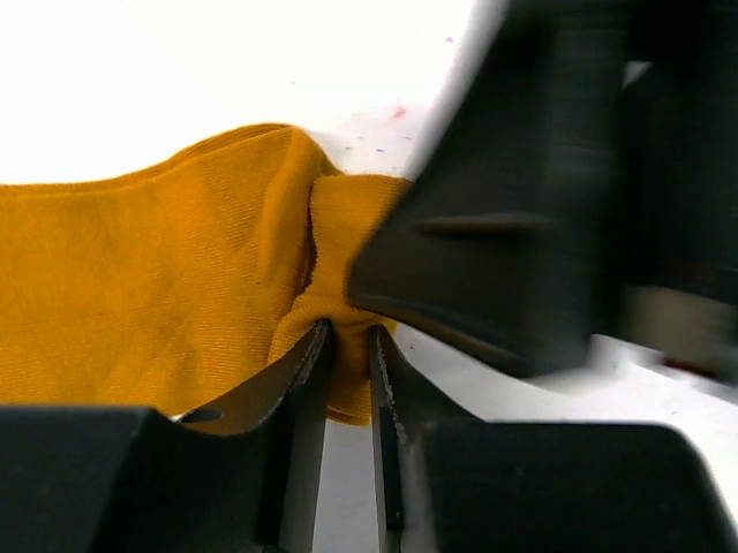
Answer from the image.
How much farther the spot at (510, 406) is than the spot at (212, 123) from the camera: 31 mm.
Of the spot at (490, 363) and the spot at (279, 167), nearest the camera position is the spot at (490, 363).
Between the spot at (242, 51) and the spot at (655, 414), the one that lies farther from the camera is the spot at (655, 414).
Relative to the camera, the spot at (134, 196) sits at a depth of 148 mm.
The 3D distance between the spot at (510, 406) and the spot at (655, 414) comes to 83 mm.
